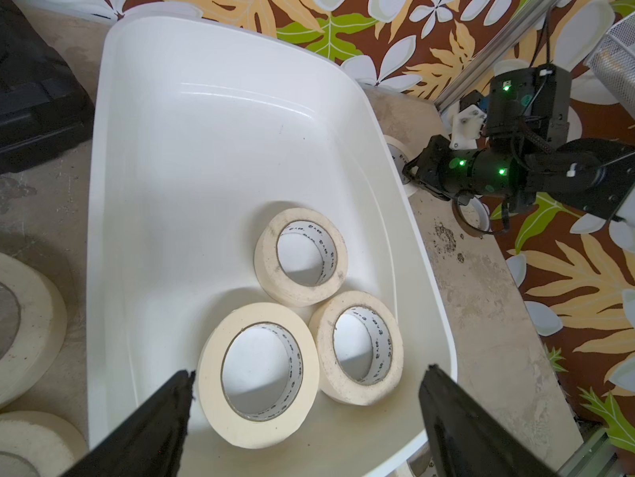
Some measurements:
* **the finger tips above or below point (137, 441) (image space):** Above.
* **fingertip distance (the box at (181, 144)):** 0.34 metres.
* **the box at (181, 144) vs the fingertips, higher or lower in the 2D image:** Higher.
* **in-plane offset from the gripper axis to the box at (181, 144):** 0.17 metres left, then 0.03 metres up.
